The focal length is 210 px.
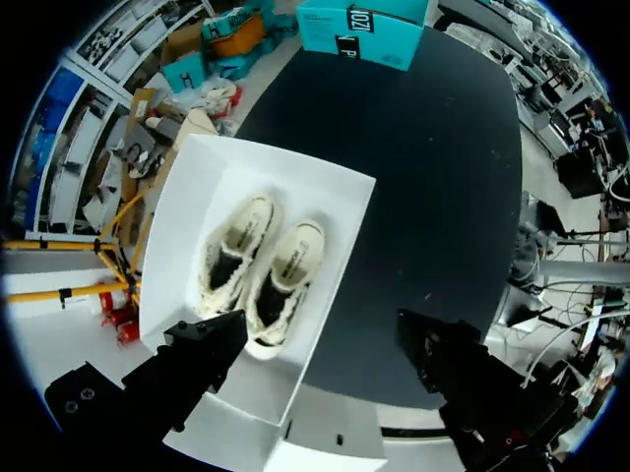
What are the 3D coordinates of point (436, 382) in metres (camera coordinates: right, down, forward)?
(0.049, 0.059, 0.063)

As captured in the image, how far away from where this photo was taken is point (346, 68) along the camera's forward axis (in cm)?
37.7

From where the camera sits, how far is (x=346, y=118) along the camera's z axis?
1.221ft

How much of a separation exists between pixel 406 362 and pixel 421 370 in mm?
354

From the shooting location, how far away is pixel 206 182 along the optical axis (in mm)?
347

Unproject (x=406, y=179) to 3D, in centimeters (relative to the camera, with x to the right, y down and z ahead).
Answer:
(16.2, -12.0, 36.3)

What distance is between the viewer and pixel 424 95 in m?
0.368

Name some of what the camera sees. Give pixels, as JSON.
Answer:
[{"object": "white box", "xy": [345, 247]}, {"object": "shoes", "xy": [261, 270]}]

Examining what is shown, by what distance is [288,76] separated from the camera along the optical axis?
1.250ft

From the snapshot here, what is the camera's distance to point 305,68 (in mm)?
381

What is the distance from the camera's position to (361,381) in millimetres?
351

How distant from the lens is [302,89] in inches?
14.88

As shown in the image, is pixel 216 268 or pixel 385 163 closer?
pixel 216 268

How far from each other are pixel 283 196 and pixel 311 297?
0.186 metres

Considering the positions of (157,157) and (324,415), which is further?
(157,157)

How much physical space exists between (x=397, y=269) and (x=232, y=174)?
361mm

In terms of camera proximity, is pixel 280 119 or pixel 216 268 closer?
pixel 216 268

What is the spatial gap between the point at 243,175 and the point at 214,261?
6.92 inches
